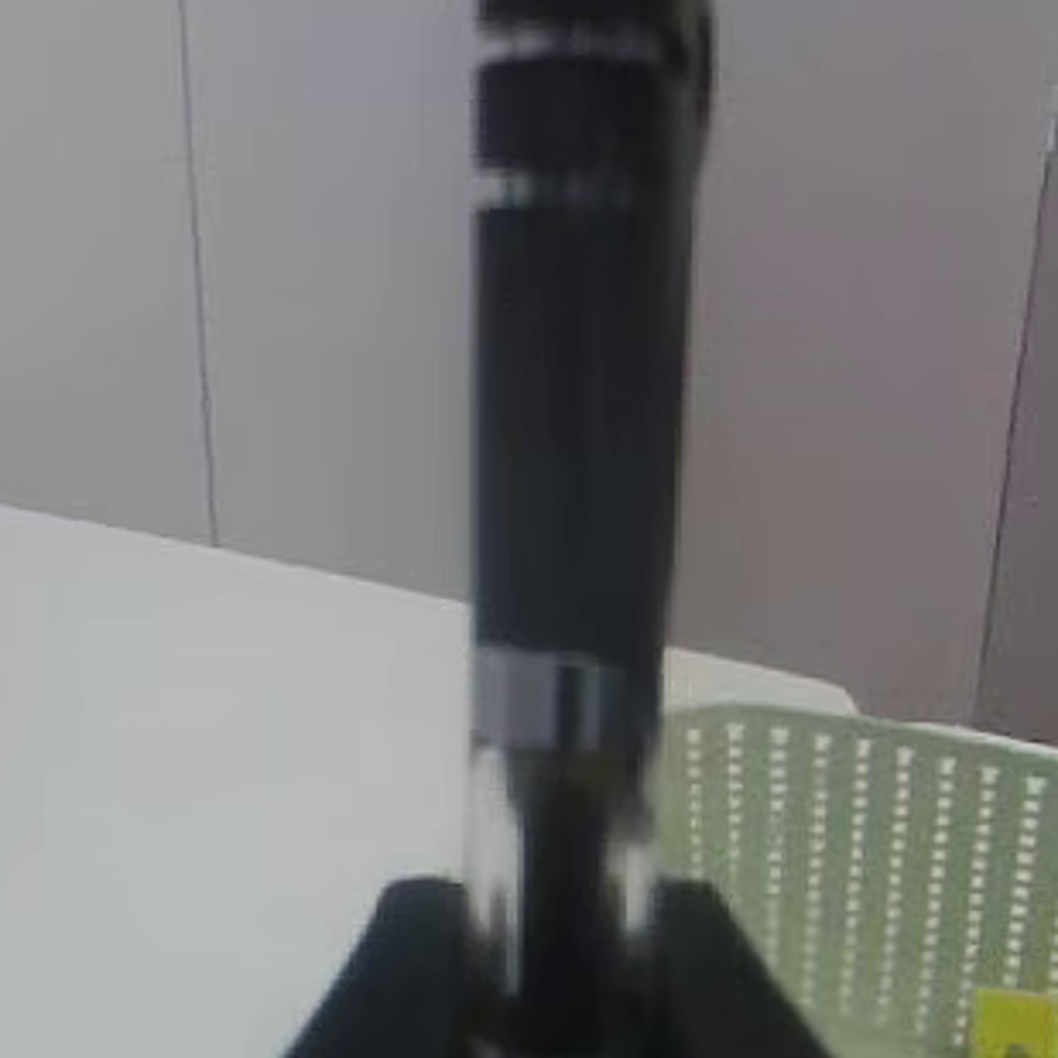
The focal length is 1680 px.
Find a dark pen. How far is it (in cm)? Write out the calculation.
Position in the image: (580, 484)
Opposite edges: (474, 617), (666, 624)
Size in the image = √((666 − 474)² + (624 − 617)²) = 192 px
True size ≈ 1.0 cm
Distance = focal length × true size / size in the image = 1680 × 1.0 / 192 = 8.8 cm
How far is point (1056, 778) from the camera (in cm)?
42.9
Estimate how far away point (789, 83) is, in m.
1.62
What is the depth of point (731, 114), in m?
1.63
